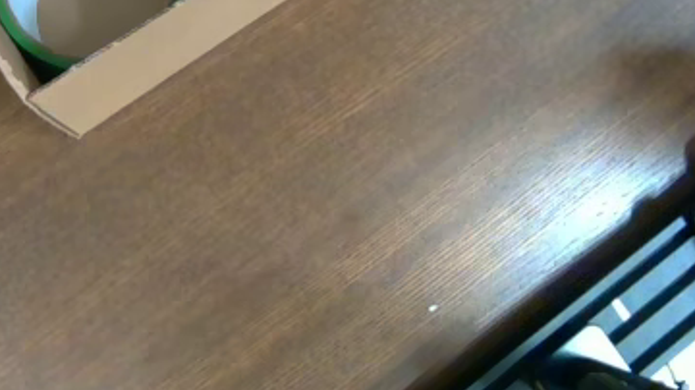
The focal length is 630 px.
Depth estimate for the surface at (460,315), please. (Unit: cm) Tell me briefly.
The depth of the surface at (460,315) is 36 centimetres.
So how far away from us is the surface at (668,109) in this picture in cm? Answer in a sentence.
Relative to the camera, the surface at (668,109) sits at a depth of 40 centimetres.
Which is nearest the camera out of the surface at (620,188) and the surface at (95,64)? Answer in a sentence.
Between the surface at (620,188) and the surface at (95,64), the one that comes first in depth is the surface at (95,64).
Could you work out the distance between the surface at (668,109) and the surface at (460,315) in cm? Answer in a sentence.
The Euclidean distance from the surface at (668,109) to the surface at (460,315) measures 18 centimetres.
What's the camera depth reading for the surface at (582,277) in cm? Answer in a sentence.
The surface at (582,277) lies at roughly 38 centimetres from the camera.
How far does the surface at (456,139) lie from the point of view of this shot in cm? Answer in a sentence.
The camera is separated from the surface at (456,139) by 37 centimetres.
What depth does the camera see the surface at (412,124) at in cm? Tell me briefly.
The depth of the surface at (412,124) is 36 centimetres.
